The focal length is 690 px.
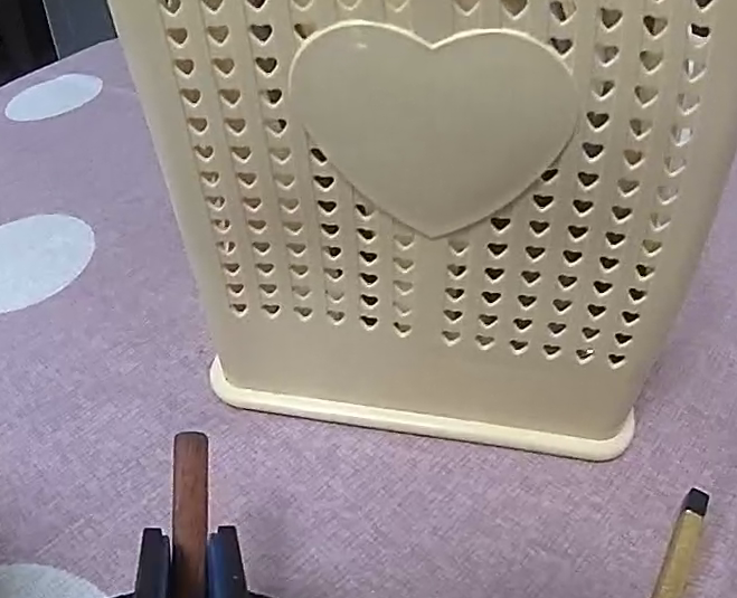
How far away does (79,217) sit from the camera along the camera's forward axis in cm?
29.2

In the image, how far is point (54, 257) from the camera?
26.8cm

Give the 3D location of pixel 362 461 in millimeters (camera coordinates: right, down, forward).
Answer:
(-1, 45, 191)

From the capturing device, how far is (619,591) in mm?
160

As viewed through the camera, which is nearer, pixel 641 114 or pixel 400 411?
pixel 641 114

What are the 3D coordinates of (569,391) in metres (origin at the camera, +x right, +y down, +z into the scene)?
(0.055, 0.023, 0.180)

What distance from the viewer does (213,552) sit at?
10.6 centimetres

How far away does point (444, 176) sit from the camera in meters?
0.142

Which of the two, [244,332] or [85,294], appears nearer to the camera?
[244,332]

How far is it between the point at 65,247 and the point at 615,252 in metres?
0.223

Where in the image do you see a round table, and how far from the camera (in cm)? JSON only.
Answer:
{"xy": [578, 546], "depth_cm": 17.1}

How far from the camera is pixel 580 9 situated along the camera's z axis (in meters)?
0.113

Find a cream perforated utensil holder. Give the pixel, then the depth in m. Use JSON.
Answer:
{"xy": [424, 143], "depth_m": 0.138}

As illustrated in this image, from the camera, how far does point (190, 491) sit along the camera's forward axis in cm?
12.5

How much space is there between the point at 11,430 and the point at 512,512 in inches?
6.14

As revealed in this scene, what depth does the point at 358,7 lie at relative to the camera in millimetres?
121

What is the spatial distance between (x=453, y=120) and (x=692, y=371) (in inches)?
5.55

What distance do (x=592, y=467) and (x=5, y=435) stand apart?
18.2cm

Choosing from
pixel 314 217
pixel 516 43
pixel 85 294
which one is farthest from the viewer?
pixel 85 294
